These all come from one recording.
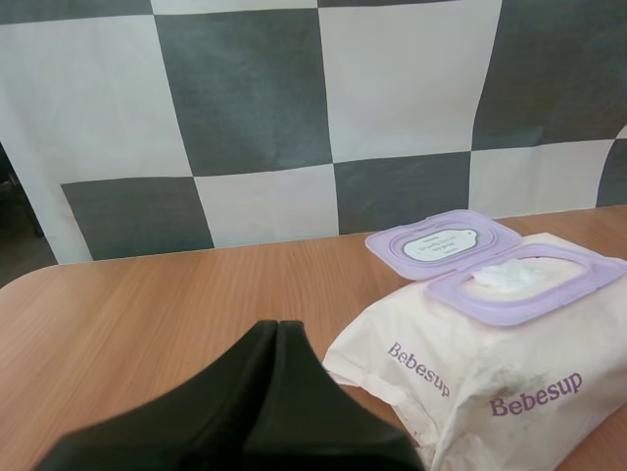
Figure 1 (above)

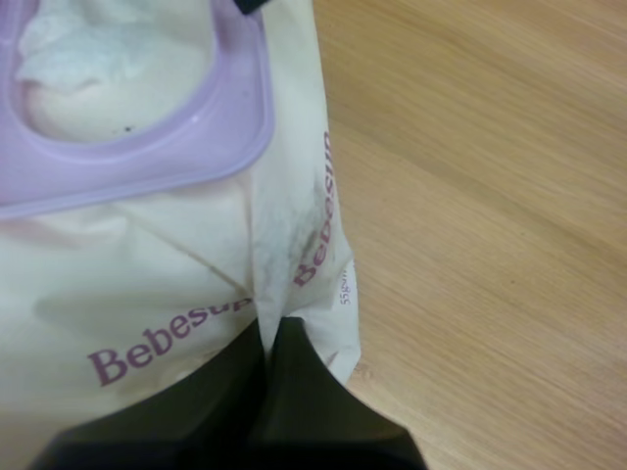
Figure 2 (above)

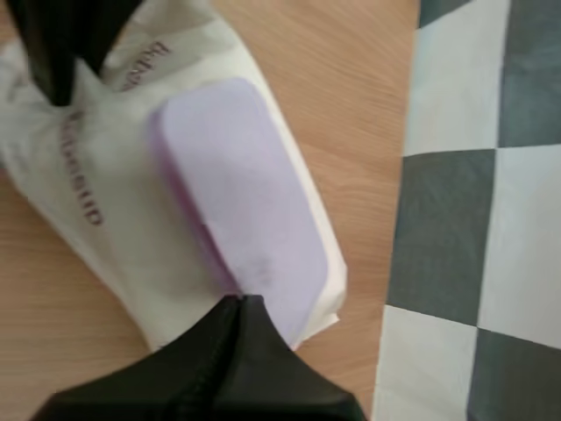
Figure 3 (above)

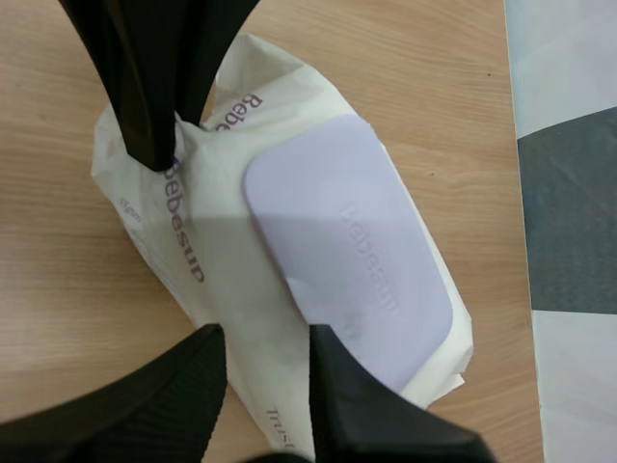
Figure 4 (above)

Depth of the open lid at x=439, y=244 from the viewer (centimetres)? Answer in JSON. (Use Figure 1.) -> {"answer_cm": 29.6}
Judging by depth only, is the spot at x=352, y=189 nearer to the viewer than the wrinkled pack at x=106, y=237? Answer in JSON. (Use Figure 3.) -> {"answer": false}
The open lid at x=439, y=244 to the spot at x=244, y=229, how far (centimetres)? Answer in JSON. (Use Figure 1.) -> {"answer_cm": 24.5}
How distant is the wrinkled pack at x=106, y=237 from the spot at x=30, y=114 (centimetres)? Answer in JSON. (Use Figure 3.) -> {"answer_cm": 7.0}
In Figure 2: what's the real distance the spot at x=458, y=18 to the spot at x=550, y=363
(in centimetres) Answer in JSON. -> {"answer_cm": 22.4}
